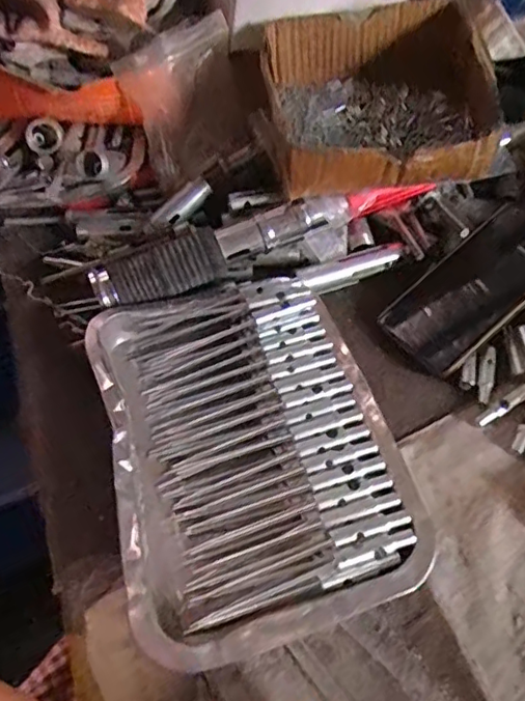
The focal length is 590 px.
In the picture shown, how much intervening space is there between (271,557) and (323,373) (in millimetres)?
132

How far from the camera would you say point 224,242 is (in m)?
0.481

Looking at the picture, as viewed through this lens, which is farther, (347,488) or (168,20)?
(168,20)

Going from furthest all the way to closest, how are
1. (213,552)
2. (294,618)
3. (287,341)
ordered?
1. (287,341)
2. (213,552)
3. (294,618)

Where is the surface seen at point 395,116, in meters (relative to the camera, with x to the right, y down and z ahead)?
(0.117, -0.205, 0.510)

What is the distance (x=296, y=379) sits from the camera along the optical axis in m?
0.423

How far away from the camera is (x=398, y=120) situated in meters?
0.508

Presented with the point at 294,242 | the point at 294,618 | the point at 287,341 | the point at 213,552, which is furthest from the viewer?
the point at 294,242

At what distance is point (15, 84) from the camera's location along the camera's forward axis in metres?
0.521

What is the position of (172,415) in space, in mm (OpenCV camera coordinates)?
(-65, 47, 427)

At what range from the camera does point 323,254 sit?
507 mm

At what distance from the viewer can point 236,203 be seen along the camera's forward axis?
0.502m

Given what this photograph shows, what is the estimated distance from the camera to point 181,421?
0.423 meters

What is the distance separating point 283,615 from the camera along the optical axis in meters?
0.336

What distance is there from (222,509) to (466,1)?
0.484m

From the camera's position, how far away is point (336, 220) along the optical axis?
19.25 inches

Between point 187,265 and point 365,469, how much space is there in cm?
21.5

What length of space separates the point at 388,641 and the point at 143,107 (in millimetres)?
467

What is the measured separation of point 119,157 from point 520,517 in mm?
428

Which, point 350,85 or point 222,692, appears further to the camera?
point 350,85

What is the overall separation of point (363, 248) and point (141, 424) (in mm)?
244

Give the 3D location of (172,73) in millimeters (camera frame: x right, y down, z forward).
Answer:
(-77, -237, 497)
